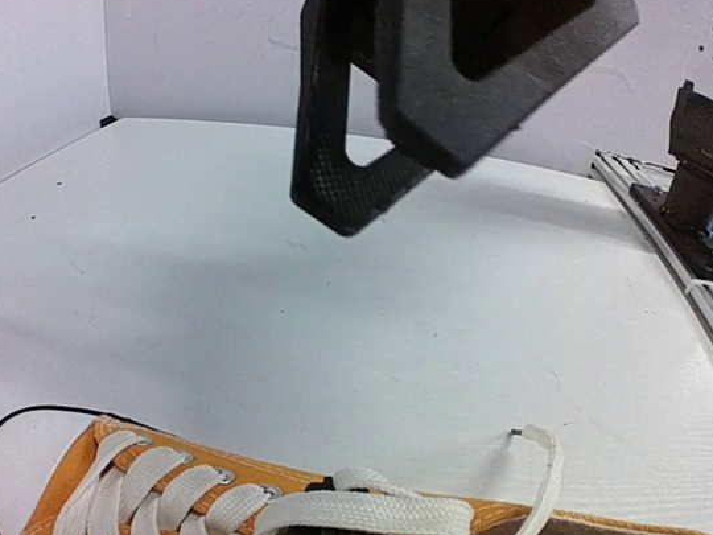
**What's nearer the camera in this picture, the spot at <346, 178> or the spot at <308, 218>?**
spot at <346, 178>

**Please tell me the depth of the spot at <292, 123> as seen from the camera. Report lengths in millimetres. Leave out the unit.**
606

**what is distance of the spot at <73, 186> to the camera
Report lengths in millimetres. Leave out the unit.**
393

**From this vantage point, how far off is the spot at <559, 193> (millimetres)? Leave out the unit.**
471

**Identify whichever of the spot at <641, 238> and the spot at <560, 414> lies farther from the camera.**
spot at <641, 238>

**Could you work out the distance between the spot at <346, 178> and the spot at <560, 414> (millimetres)? Leave out the unit.**
190

